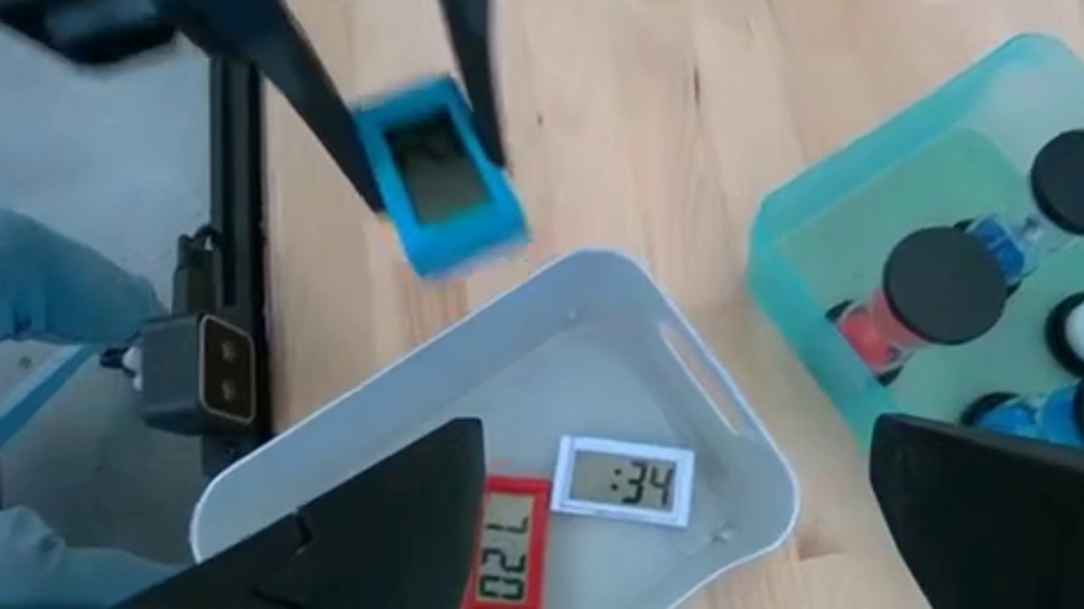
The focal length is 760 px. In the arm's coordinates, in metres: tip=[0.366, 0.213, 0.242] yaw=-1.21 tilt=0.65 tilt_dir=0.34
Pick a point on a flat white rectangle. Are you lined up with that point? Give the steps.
Flat white rectangle: pixel (624, 480)
Where the gripper would land if it went straight down: (633, 516)
Offset right in the picture ≈ -0.005 m
Offset up in the picture ≈ 0.016 m
Picture right, in the arm's axes = (cos(yaw), sin(yaw)) = (cos(-1.21), sin(-1.21)) = (0.353, -0.936)
Picture up, in the arm's axes = (-sin(yaw), cos(yaw)) = (0.936, 0.353)
Move = offset right * picture right + offset up * picture up = -0.005 * (0.353, -0.936) + 0.016 * (0.936, 0.353) = (0.013, 0.010) m
Target = tip + move = (0.366, 0.213) + (0.013, 0.010) = (0.379, 0.223) m
Distance to move = sqrt(0.013^2 + 0.010^2) = 0.016 m
Lined up (within 0.02 m)? 0.016 < 0.02, so yes
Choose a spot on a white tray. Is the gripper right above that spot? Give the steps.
White tray: pixel (679, 385)
Where the gripper would land if it went straight down: (633, 516)
Offset right in the picture ≈ 0.020 m
Offset up in the picture ≈ 0.056 m
Picture right, in the arm's axes = (cos(yaw), sin(yaw)) = (cos(-1.21), sin(-1.21)) = (0.353, -0.936)
Picture up, in the arm's axes = (-sin(yaw), cos(yaw)) = (0.936, 0.353)
Move = offset right * picture right + offset up * picture up = 0.020 * (0.353, -0.936) + 0.056 * (0.936, 0.353) = (0.059, 0.001) m
Target = tip + move = (0.366, 0.213) + (0.059, 0.001) = (0.425, 0.214) m
Distance to move = sqrt(0.059^2 + 0.001^2) = 0.059 m
Lined up (within 0.02 m)? 0.059 >= 0.02, so no
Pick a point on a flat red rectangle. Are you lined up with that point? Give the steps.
Flat red rectangle: pixel (501, 549)
Where the gripper would land if it went straight down: (633, 516)
Offset right in the picture ≈ -0.059 m
Offset up in the picture ≈ -0.015 m
Picture right, in the arm's axes = (cos(yaw), sin(yaw)) = (cos(-1.21), sin(-1.21)) = (0.353, -0.936)
Picture up, in the arm's axes = (-sin(yaw), cos(yaw)) = (0.936, 0.353)
Move = offset right * picture right + offset up * picture up = -0.059 * (0.353, -0.936) + (-0.015) * (0.936, 0.353) = (-0.035, 0.050) m
Target = tip + move = (0.366, 0.213) + (-0.035, 0.050) = (0.331, 0.263) m
Distance to move = sqrt((-0.035)^2 + 0.050^2) = 0.061 m
Lined up (within 0.02 m)? 0.061 >= 0.02, so no
